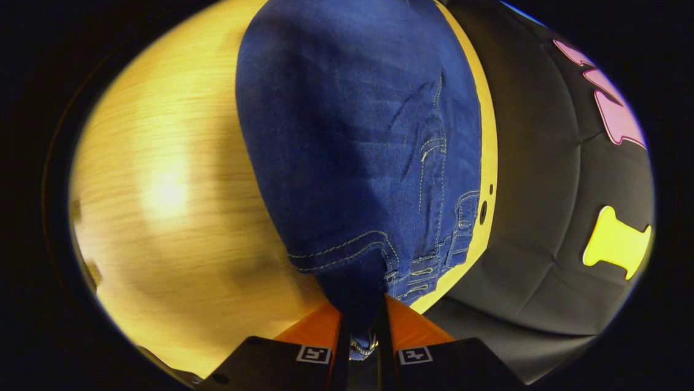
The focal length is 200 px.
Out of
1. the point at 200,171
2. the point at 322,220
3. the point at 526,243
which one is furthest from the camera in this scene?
the point at 526,243

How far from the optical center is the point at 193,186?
71 mm

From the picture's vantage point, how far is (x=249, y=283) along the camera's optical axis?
0.09 meters

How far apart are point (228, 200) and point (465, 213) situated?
266 millimetres

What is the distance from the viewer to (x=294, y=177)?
9.4 centimetres

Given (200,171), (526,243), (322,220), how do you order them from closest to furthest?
(200,171)
(322,220)
(526,243)

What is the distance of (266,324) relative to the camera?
0.09 meters

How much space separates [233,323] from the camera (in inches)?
3.16

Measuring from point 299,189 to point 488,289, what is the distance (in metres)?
0.71

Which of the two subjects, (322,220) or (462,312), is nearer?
(322,220)

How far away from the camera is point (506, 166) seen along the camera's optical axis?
0.41 metres

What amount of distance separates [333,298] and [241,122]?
0.13 metres

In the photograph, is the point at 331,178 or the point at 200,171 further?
the point at 331,178

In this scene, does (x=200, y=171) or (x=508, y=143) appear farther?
(x=508, y=143)

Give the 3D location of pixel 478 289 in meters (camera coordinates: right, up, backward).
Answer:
(0.451, -0.363, -0.494)

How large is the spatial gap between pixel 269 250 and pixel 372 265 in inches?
2.52

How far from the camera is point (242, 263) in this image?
0.291 ft

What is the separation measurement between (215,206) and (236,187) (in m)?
0.01

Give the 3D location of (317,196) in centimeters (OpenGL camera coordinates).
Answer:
(-1.5, 0.0, -10.0)

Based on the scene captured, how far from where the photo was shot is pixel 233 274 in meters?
0.09

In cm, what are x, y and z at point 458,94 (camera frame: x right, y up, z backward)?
(14.2, 15.6, -19.7)

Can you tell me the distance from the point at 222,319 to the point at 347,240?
0.10 meters

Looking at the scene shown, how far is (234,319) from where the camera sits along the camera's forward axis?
81 millimetres
